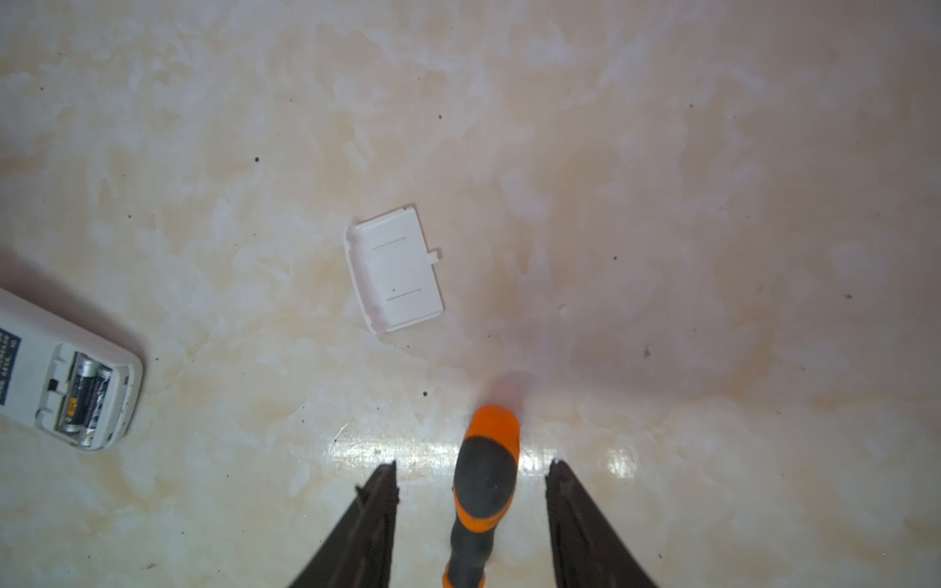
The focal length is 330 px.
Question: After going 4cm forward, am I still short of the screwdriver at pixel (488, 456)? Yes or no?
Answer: no

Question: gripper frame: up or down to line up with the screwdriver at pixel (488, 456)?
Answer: Move the gripper down.

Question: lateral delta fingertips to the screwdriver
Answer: It's 0.9cm to the right.

